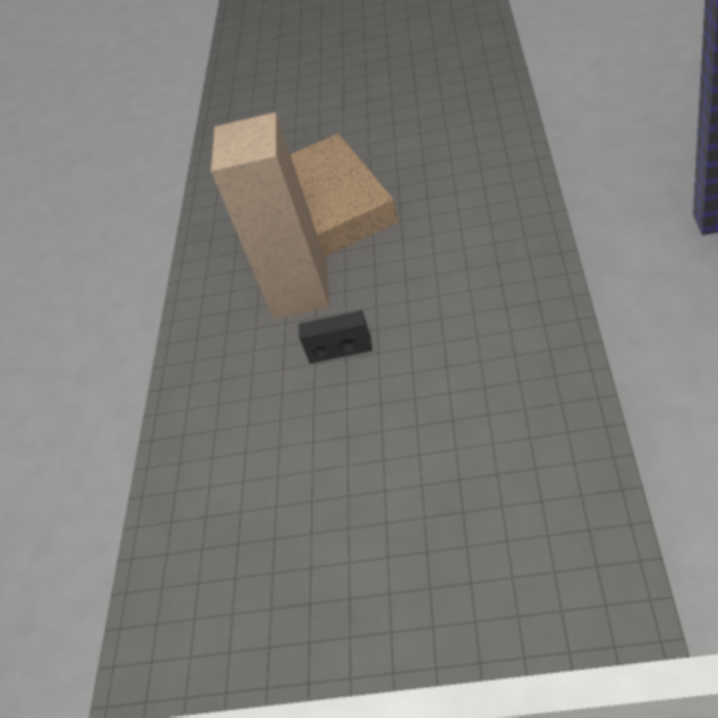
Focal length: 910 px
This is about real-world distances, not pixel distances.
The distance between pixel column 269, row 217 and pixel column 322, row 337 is 142 mm.
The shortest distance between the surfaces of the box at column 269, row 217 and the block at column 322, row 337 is 62 mm.
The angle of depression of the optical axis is 46°.
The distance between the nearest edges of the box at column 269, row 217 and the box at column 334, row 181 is 8 mm.
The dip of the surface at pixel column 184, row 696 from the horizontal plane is 0°.
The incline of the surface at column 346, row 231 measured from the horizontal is 89°.
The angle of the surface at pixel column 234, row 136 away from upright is 90°.
